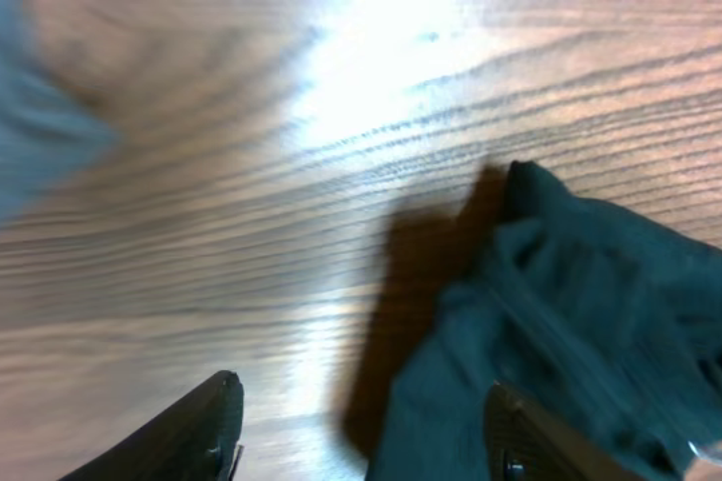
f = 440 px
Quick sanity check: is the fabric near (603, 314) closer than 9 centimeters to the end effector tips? No
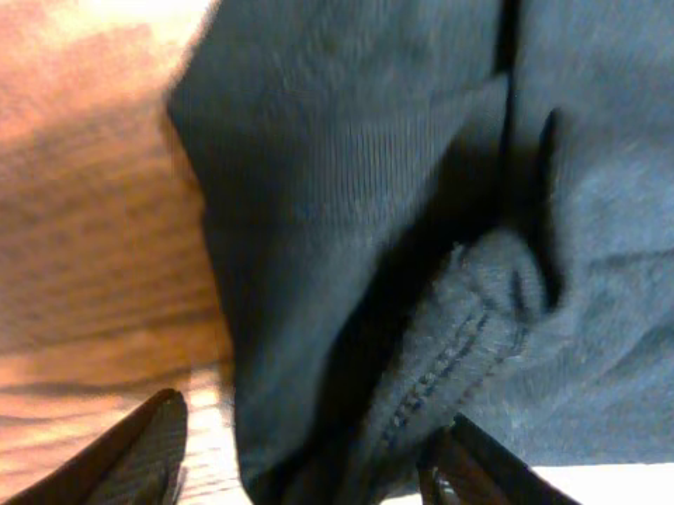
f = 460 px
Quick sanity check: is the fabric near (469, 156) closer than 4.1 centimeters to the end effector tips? No
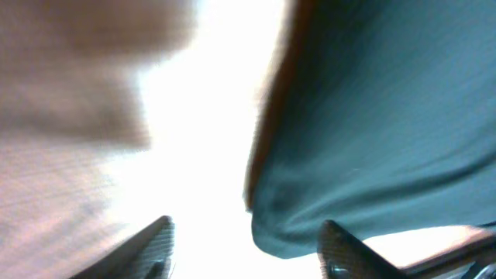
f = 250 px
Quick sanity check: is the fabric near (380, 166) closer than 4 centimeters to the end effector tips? No
